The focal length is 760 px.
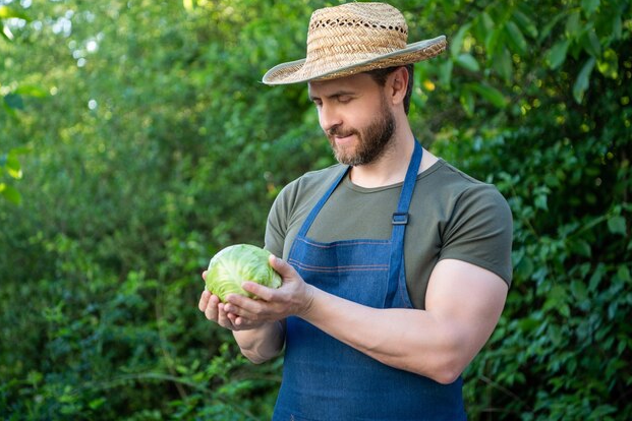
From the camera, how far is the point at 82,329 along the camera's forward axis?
5531 mm

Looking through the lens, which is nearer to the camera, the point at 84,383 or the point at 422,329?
the point at 422,329

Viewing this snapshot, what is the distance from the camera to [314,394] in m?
2.56

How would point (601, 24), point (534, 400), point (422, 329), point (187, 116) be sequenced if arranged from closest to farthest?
point (422, 329) < point (601, 24) < point (534, 400) < point (187, 116)

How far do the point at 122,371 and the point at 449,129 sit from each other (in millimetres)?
3005

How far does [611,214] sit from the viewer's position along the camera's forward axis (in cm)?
404

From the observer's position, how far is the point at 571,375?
14.1 ft

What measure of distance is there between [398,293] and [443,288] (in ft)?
0.61

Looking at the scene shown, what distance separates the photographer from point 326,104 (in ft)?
8.50

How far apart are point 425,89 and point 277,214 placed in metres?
2.29

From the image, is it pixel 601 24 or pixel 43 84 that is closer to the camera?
pixel 601 24

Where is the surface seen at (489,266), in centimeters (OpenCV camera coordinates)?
(53, 17, 231)

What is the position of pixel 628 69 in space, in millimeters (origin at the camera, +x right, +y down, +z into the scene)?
(1883, -849, 4567)

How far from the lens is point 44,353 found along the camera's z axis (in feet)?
19.2

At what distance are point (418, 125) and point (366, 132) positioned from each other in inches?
133

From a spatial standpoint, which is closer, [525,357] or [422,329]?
[422,329]

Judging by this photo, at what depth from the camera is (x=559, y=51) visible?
392 centimetres

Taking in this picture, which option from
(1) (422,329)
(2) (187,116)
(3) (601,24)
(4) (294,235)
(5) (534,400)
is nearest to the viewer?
(1) (422,329)

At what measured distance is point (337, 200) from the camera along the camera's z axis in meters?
2.73

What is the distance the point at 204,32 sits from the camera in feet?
30.2

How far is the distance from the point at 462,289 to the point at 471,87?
2515 millimetres

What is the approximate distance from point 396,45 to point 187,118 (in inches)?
229

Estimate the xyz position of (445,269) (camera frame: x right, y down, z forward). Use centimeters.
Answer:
(39, 18, 231)
